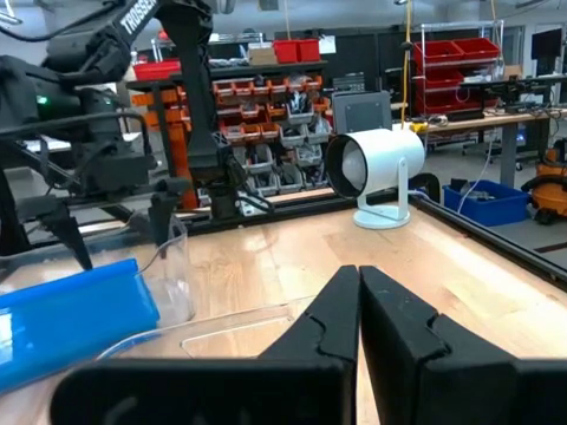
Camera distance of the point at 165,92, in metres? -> 2.518 m
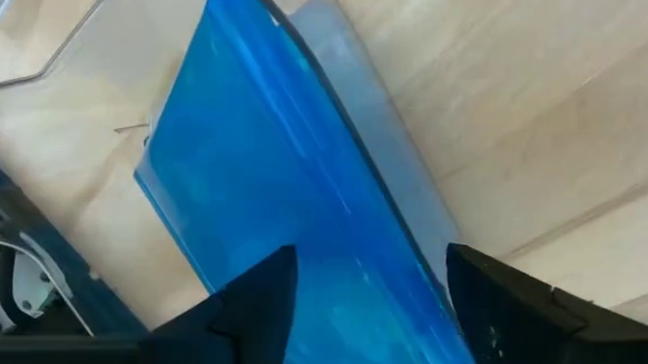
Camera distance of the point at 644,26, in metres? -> 0.130 m
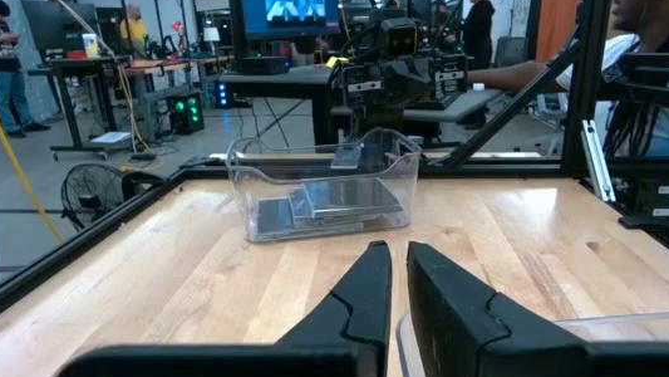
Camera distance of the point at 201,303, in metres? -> 0.428 m
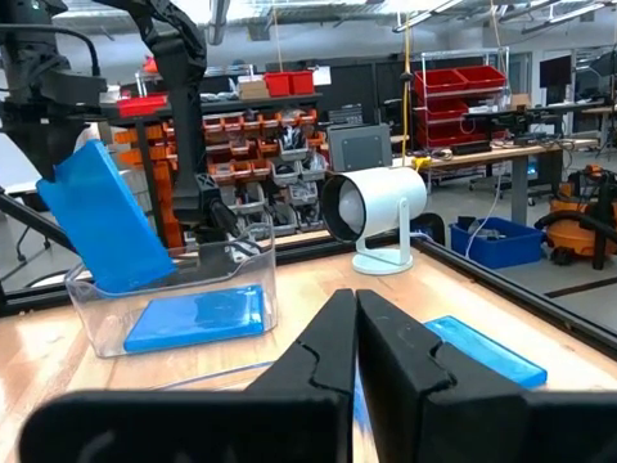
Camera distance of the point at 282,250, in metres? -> 0.772 m
